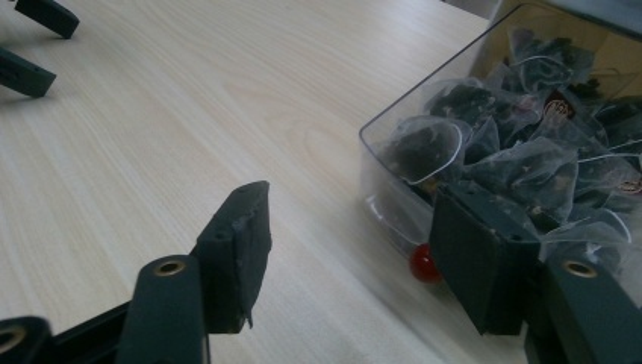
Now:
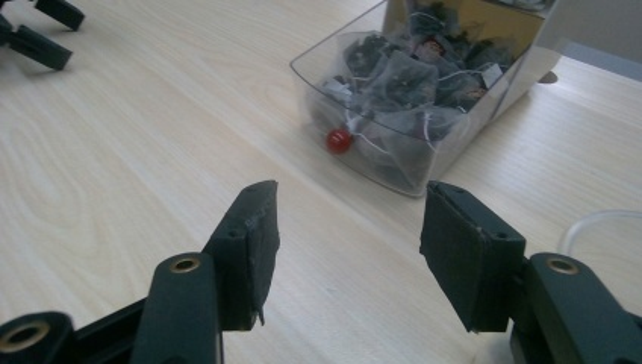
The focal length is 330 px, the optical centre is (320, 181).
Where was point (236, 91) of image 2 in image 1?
[267, 138]
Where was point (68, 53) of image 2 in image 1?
[52, 77]
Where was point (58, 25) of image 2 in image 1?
[45, 30]
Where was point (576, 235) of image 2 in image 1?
out of view
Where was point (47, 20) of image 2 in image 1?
[33, 24]
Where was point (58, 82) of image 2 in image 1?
[34, 115]
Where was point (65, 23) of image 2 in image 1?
[54, 29]
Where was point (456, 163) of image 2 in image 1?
hidden
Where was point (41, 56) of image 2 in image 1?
[13, 80]
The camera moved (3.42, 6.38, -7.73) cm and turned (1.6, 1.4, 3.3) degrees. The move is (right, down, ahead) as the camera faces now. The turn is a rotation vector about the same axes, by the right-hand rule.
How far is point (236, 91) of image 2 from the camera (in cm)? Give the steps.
Same point in image 1: (267, 138)
Lens distortion: small
With the camera's turn undone = (267, 138) rotated by (-1.6, -1.4, -3.3) degrees = (257, 151)
Parallax in y = 151 − 91 = 60 px
Pixels from centre = 151 − 181 = -30 px
Depth = (focal length × move down − pixels from centre × move ahead) / parallax = (330 × 6.38 − (-30) × (-7.73)) / 60 = (2105.4 − 231.9) / 60 = 1873.5 / 60 = 31.2 cm
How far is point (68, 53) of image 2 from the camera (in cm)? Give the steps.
Same point in image 1: (52, 77)
Lens distortion: small
With the camera's turn undone = (52, 77) rotated by (-1.6, -1.4, -3.3) degrees = (35, 101)
Parallax in y = 101 − 53 = 48 px
Pixels from centre = 101 − 181 = -80 px
Depth = (focal length × move down − pixels from centre × move ahead) / parallax = (330 × 6.38 − (-80) × (-7.73)) / 48 = (2105.4 − 618.4) / 48 = 1487 / 48 = 31.0 cm
